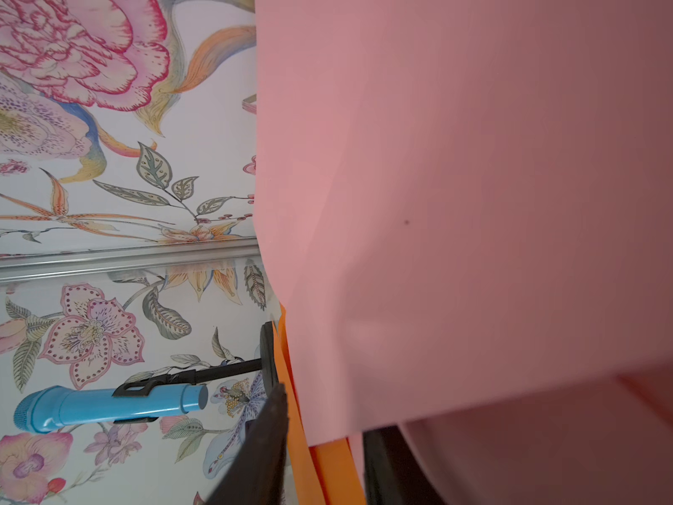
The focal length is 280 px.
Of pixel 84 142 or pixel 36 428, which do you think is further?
pixel 36 428

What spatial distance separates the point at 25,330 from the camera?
0.448 m

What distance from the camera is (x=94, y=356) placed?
1.551 ft

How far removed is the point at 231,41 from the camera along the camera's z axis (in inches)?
7.14

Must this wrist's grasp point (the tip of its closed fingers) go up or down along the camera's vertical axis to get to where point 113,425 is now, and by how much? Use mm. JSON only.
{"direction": "down", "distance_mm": 221}

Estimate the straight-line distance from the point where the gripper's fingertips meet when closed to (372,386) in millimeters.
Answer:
24

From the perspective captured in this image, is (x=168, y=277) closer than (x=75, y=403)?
No

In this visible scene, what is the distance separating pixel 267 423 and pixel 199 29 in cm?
21.0

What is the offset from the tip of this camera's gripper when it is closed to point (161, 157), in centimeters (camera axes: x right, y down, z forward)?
(-17.8, -13.9, 18.3)

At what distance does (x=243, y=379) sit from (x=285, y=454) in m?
0.507

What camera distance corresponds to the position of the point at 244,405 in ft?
1.739

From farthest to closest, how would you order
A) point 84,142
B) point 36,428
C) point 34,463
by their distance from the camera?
point 34,463
point 36,428
point 84,142

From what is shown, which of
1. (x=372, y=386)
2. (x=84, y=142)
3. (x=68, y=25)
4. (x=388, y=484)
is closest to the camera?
(x=388, y=484)

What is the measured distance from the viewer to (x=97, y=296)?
1.615ft

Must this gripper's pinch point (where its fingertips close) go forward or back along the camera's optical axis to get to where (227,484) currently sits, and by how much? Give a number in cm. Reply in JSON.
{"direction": "back", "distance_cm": 3.7}

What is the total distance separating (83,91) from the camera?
0.195 metres

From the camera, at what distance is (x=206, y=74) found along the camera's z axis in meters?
0.201

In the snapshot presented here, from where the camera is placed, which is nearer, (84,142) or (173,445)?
(84,142)

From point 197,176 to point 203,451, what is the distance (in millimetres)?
448

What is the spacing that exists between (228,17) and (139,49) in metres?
0.064

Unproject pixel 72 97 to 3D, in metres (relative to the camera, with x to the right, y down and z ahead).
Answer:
(-0.198, -0.108, 0.198)

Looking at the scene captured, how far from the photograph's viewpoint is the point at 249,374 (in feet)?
1.781

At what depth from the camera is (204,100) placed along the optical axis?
0.735 ft

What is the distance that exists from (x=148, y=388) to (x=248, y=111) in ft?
1.043

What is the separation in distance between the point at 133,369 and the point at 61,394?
0.503ft

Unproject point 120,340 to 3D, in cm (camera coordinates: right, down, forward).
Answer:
(-38.6, 14.6, 49.0)

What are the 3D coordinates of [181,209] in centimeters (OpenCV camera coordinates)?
(-22.7, -5.9, 40.0)
